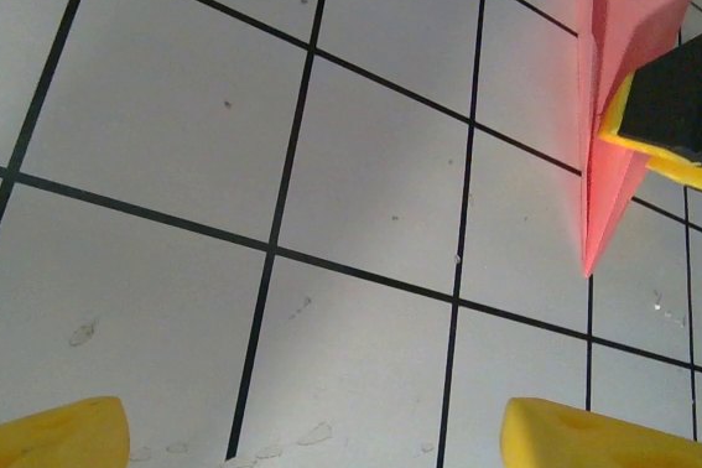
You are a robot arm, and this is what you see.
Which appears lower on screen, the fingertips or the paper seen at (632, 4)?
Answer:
The fingertips are lower in the frame.
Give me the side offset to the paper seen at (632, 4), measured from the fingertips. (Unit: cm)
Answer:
Roughly 19.7 centimetres right.
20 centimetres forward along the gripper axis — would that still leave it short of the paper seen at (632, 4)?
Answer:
Yes
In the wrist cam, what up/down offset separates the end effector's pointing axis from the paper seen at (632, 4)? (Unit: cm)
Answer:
Estimate: 7.1 centimetres up.
